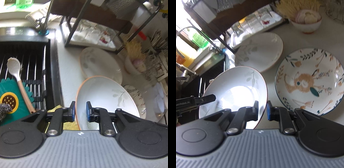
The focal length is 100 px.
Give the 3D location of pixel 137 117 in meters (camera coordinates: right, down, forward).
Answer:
(0.052, 0.033, 0.079)

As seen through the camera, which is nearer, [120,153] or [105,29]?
[120,153]

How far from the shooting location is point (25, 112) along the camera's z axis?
0.838 feet

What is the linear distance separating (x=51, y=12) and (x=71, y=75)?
0.25m

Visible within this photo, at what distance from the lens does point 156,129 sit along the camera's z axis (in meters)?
0.05

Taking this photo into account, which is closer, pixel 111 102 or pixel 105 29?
pixel 111 102

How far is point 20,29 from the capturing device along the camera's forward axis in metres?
0.29

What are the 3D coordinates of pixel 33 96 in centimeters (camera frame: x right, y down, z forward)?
(-17.3, 4.3, 29.3)

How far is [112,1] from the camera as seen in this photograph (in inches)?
8.08

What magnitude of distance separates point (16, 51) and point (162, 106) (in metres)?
0.84

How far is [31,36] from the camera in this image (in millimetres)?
297

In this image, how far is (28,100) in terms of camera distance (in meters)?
0.26

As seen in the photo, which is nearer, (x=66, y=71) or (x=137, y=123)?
(x=137, y=123)

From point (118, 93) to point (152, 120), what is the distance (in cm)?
38.9

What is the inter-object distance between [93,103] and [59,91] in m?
0.11

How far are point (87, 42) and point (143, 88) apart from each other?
1.299 ft

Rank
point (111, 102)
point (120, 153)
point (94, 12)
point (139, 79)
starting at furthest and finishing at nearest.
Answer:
1. point (139, 79)
2. point (94, 12)
3. point (111, 102)
4. point (120, 153)

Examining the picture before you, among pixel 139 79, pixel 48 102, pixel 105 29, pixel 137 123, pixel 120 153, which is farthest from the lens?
pixel 139 79

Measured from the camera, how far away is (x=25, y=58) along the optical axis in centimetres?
32.5

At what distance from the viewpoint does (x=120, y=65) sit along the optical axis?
45.7 cm

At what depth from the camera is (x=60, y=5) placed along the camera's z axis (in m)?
0.25

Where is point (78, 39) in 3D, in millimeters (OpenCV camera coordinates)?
(-23, -186, 375)

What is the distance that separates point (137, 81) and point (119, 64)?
141mm
